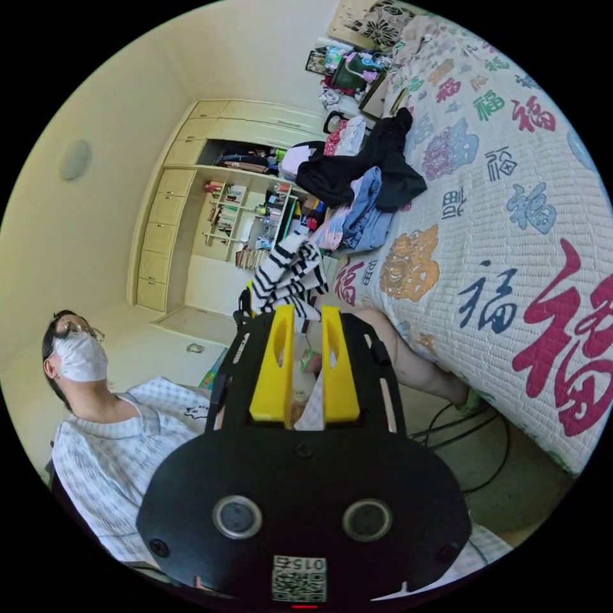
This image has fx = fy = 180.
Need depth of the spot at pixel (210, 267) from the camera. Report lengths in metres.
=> 2.931 m.
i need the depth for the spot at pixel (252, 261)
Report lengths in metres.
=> 2.520 m.
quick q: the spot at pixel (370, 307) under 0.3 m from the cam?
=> No.
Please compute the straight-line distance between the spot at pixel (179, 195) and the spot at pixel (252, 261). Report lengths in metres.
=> 1.649 m.
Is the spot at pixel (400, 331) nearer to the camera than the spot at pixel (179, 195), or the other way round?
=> The spot at pixel (400, 331).
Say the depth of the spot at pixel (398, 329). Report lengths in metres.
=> 0.466 m.
